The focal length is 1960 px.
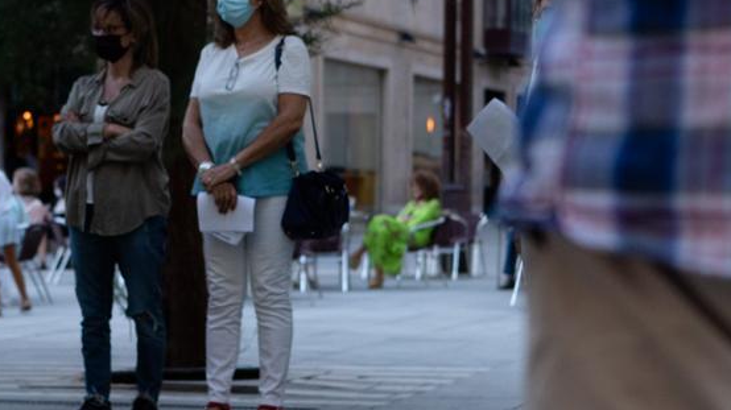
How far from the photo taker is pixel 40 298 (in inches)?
849

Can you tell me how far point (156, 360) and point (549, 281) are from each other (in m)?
6.58

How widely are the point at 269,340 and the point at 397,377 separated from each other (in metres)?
3.75

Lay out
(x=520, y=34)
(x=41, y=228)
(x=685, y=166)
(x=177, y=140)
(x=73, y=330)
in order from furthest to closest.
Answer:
(x=520, y=34) > (x=41, y=228) > (x=73, y=330) > (x=177, y=140) > (x=685, y=166)

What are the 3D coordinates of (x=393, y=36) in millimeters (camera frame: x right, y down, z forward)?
(656, -3961, 46232)

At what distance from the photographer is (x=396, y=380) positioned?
1125 centimetres

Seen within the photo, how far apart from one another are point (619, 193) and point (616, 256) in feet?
0.20

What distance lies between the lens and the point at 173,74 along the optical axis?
10.4 metres

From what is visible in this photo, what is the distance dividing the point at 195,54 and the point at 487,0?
44.2 meters

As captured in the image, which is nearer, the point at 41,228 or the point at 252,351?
the point at 252,351

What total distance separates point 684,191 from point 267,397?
6338 millimetres

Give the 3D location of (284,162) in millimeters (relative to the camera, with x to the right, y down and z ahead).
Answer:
(-318, -166, 7690)

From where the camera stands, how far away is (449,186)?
1186 inches

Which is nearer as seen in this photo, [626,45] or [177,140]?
[626,45]

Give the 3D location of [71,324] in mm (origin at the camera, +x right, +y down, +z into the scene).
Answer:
(-2529, 1035, 16734)

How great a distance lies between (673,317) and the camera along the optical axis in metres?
1.57

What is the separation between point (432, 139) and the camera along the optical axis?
50337 mm

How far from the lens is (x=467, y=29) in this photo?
32282 millimetres

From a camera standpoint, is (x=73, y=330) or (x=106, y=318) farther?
(x=73, y=330)

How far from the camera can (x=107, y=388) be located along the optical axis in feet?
27.4

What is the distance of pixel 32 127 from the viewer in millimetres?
40899

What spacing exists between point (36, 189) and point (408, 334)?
31.2ft

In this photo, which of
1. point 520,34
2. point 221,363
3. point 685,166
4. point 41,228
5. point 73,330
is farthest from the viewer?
point 520,34
